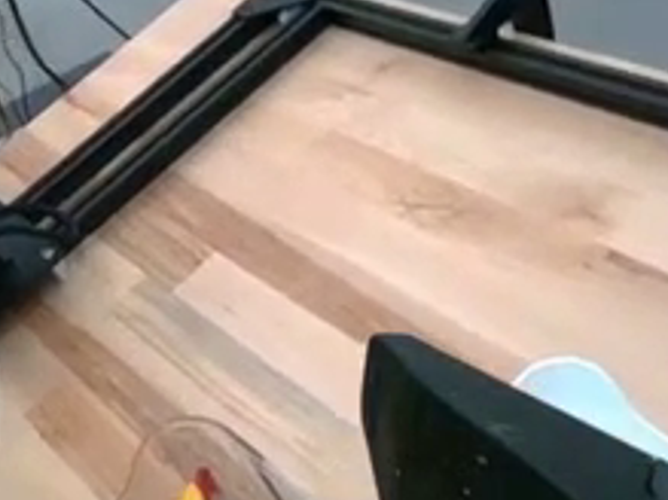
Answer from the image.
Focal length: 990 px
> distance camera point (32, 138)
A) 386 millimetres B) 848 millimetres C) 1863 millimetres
B)
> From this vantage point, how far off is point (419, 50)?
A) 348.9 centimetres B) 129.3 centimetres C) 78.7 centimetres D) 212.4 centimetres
C)
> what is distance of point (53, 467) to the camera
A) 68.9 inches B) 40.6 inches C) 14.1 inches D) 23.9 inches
D)
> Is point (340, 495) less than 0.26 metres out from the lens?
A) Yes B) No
B)
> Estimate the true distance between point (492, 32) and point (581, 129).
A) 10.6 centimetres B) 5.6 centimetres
A)
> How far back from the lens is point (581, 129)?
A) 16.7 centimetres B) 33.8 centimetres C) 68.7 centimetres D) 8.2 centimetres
C)
